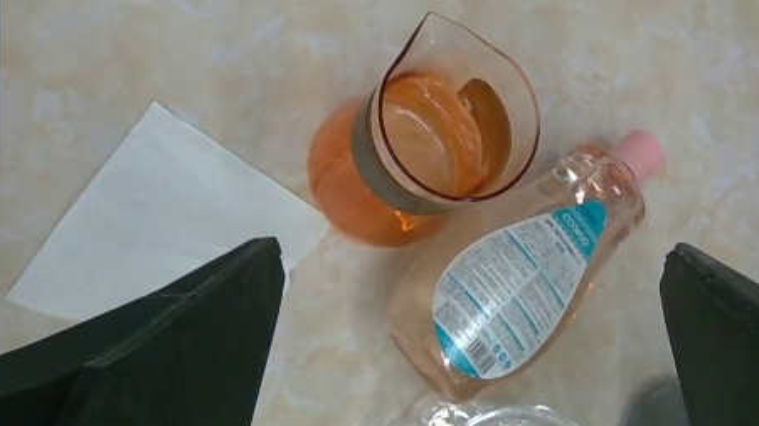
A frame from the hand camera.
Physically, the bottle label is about 9.4cm in length.
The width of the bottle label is 6.7cm.
